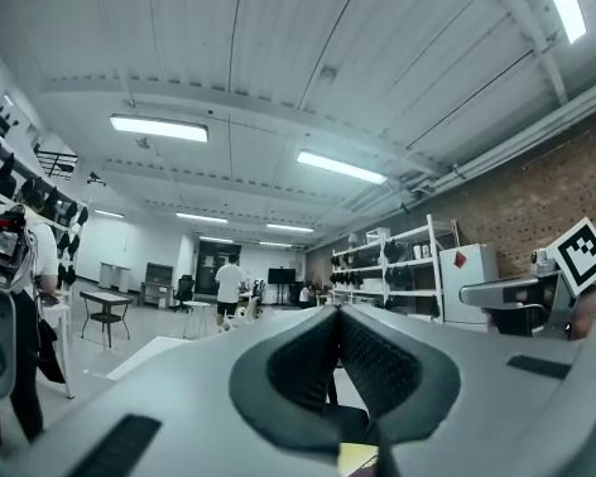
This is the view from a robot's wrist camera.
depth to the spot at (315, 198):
3.83 meters
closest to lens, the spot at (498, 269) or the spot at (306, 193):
The spot at (498, 269)
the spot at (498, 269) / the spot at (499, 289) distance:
2.63 meters
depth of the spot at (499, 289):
0.14 meters
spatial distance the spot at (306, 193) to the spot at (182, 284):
4.08 meters
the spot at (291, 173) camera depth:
3.06 meters
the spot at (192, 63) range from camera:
1.24 meters
